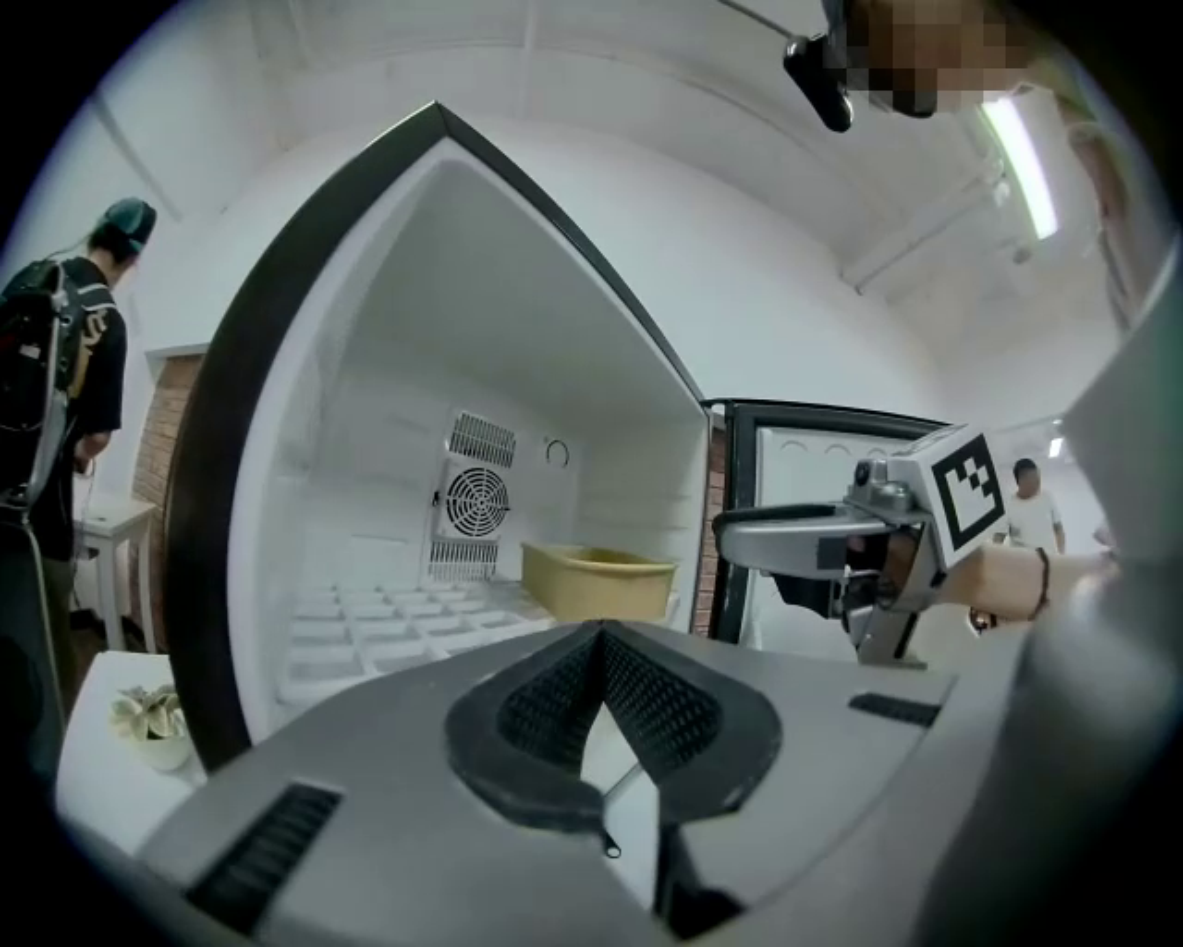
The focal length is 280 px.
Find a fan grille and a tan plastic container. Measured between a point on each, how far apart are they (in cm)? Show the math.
Fan grille: at (477, 498), depth ~ 30.7 cm
Tan plastic container: at (577, 583), depth ~ 19.4 cm
Difference in the image plane ~ 13.3 cm
Depth difference = 30.7 - 19.4 = 11.3 cm
Straight-line distance = sqrt(difference in the image plane**2 + depth difference**2) = sqrt(13.3**2 + 11.3**2) = 17.5 cm
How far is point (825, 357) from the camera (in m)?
0.704
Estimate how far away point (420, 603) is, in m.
0.178
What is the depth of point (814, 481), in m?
0.290
